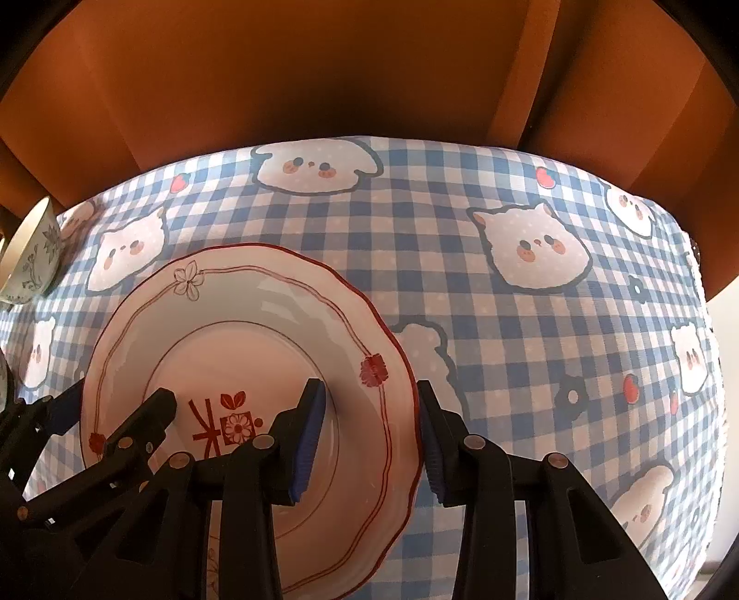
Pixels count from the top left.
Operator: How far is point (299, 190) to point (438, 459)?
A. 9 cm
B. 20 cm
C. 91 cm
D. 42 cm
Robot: B
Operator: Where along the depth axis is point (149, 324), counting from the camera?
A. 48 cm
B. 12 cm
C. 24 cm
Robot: B
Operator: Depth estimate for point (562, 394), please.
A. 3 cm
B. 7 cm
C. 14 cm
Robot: C
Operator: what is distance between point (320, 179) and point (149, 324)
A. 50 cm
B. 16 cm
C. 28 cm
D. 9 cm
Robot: B
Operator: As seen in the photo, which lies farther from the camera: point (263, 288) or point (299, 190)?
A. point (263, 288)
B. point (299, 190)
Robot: B
